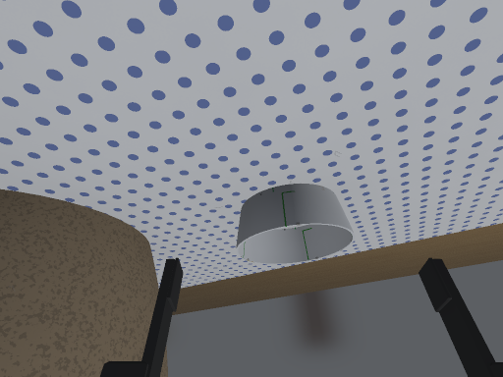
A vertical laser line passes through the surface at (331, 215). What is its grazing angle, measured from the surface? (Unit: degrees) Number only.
9
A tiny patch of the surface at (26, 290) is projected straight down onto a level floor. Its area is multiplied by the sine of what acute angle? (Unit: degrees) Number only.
11
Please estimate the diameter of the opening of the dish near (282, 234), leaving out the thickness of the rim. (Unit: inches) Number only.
3.1
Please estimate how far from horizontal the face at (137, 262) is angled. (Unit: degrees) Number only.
76
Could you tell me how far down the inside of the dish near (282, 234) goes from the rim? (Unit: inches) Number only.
1.1
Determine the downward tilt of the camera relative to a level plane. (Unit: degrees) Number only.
30
